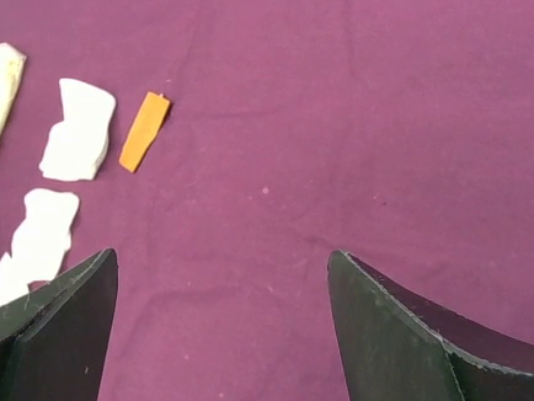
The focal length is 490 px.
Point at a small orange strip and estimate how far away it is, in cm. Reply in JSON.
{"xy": [151, 113], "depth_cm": 34.3}
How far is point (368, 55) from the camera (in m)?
0.266
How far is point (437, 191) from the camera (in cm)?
23.5
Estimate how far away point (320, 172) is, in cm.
27.0
